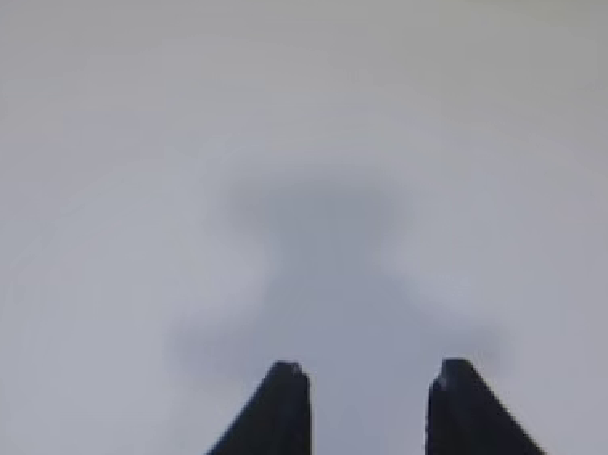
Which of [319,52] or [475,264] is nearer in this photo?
[475,264]

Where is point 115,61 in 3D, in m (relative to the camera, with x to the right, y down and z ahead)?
(-0.125, -0.110, 0.539)

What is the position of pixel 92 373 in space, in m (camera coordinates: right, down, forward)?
(-0.120, 0.083, 0.466)

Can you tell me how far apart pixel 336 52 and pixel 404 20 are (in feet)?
0.16

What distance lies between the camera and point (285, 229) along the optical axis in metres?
0.48

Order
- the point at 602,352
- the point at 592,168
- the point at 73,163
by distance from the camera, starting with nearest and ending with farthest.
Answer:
the point at 602,352
the point at 592,168
the point at 73,163

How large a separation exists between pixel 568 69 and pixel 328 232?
184 mm

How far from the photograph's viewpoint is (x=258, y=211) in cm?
48.5

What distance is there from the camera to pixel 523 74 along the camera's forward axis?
1.606ft

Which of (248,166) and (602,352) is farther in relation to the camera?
(248,166)

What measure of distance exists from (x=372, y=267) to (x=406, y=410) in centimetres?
8.4

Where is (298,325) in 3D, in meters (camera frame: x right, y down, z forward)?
(-0.003, 0.056, 0.456)

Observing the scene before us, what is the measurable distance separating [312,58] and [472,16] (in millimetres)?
108

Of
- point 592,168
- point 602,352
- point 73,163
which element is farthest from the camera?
point 73,163

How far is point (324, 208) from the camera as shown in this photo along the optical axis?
18.84 inches

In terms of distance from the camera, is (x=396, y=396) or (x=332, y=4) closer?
(x=396, y=396)

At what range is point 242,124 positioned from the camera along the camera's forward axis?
1.665 feet

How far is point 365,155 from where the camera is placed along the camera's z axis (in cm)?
48.6

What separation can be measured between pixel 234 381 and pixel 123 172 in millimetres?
153

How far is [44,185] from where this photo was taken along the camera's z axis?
51.4 centimetres

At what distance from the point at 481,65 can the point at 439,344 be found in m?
0.18

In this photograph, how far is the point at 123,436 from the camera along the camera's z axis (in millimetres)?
450

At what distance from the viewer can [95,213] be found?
1.645 feet
